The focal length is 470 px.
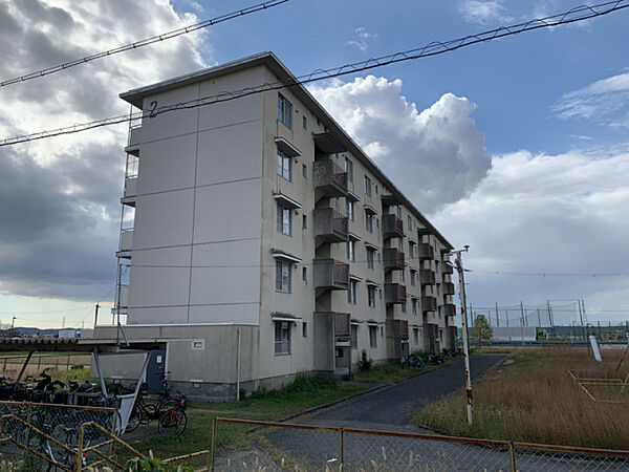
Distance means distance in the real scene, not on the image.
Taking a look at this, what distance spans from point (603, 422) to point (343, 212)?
72.6ft

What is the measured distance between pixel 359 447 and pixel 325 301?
55.6 feet

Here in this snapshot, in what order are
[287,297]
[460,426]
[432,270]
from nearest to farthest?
[460,426], [287,297], [432,270]

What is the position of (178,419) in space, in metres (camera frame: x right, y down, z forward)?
(-3.71, 5.00, 12.80)

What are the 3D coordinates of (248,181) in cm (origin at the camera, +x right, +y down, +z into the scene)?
(-312, -257, 2231)

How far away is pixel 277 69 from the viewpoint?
23.8 m

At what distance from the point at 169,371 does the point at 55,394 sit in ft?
22.3

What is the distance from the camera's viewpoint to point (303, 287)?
83.7 ft

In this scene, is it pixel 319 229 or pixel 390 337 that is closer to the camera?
pixel 319 229

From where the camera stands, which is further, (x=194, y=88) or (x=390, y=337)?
(x=390, y=337)

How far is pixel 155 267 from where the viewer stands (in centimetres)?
2383

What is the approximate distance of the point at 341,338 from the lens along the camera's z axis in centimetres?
2808

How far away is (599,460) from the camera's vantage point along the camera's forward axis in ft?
33.3

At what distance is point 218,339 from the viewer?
1891 cm

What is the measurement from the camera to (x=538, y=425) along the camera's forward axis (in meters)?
11.1

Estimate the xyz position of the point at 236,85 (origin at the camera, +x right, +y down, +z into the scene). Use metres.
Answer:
(-3.92, -7.55, 23.55)

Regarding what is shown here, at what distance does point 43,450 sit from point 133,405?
365 centimetres

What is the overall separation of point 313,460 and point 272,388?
1125 centimetres

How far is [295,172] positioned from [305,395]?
11.6 meters

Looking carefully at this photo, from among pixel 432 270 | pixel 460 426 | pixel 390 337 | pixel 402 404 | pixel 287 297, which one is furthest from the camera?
pixel 432 270

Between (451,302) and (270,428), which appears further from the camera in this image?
(451,302)

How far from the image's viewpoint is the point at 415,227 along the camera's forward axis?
2035 inches

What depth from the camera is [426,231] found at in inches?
2135
